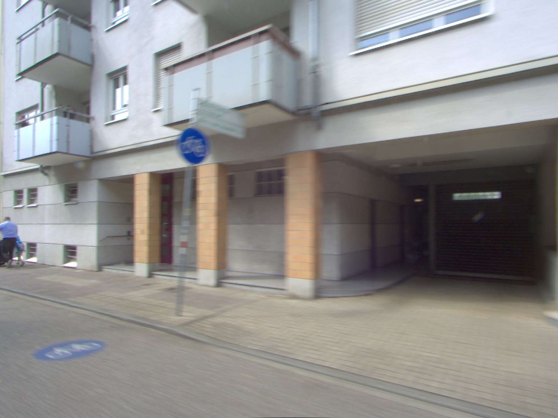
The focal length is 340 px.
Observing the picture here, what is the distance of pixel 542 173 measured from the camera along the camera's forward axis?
28.1 feet

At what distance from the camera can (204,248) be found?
8.27 metres

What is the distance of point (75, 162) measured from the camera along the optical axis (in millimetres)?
11982

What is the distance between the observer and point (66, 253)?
40.3 feet

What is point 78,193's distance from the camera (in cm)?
1180

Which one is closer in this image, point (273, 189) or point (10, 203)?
point (273, 189)

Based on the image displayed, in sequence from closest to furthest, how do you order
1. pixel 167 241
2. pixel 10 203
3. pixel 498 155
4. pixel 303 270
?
pixel 303 270 → pixel 498 155 → pixel 167 241 → pixel 10 203

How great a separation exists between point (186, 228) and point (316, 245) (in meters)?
5.34

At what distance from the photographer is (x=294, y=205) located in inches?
270

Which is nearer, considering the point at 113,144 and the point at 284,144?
the point at 284,144

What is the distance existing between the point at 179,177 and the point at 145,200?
1579 mm

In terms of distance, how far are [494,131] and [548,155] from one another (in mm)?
3505

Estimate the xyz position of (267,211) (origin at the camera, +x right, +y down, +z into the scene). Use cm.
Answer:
(-28, 7, 889)

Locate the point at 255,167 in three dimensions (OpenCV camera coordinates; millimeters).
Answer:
(-618, -1068, 9141)

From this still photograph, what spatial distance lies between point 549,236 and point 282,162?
670cm

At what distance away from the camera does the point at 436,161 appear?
8784 mm

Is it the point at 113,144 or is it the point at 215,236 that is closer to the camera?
the point at 215,236

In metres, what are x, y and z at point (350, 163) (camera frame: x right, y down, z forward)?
(1.75, -1.08, 8.35)

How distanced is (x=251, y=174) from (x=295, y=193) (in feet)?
8.69

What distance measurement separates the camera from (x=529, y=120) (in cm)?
471

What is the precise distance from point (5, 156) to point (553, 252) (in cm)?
1959

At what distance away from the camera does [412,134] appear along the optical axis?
5570mm

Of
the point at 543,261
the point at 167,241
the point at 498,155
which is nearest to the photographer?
the point at 498,155
